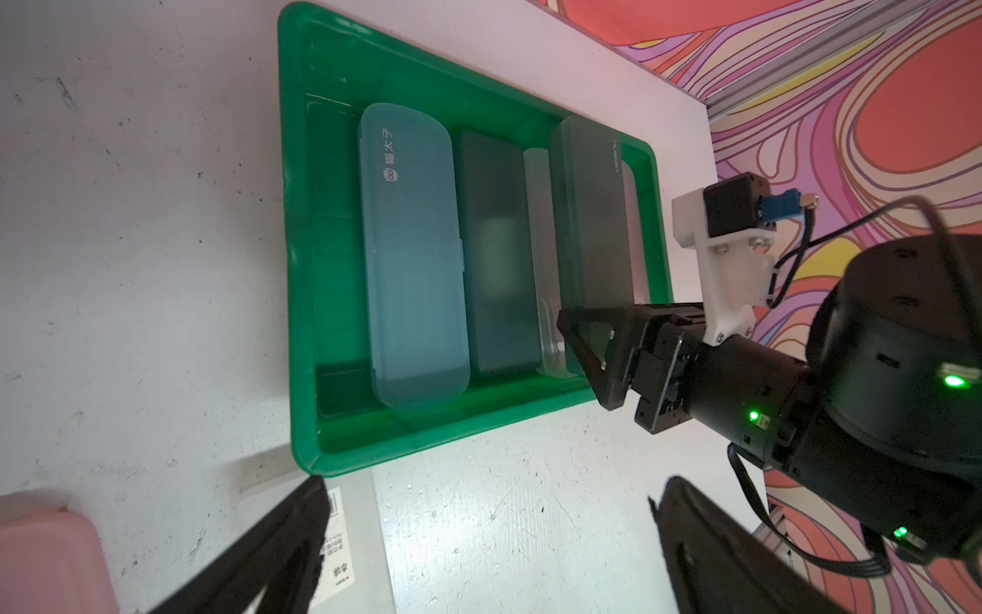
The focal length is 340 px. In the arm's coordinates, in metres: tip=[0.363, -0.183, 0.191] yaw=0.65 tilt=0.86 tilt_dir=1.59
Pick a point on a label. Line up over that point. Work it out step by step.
Label: pixel (335, 551)
Where the gripper would land: (366, 433)
Error right in the picture: about -0.008 m
Error up in the picture: about -0.065 m
Picture right, in the arm's axes = (cos(yaw), sin(yaw)) = (cos(0.65), sin(0.65)) = (0.796, 0.605)
Picture up, in the arm's axes = (-sin(yaw), cos(yaw)) = (-0.605, 0.796)
Move = error right * picture right + error up * picture up = -0.008 * (0.796, 0.605) + (-0.065) * (-0.605, 0.796) = (0.033, -0.057) m
Goal = tip + move = (0.363, -0.183) + (0.033, -0.057) = (0.396, -0.240) m
Distance to move = sqrt(0.033^2 + (-0.057)^2) = 0.066 m
Lined up before the move (within 0.02 m)? 0.066 >= 0.02, so no
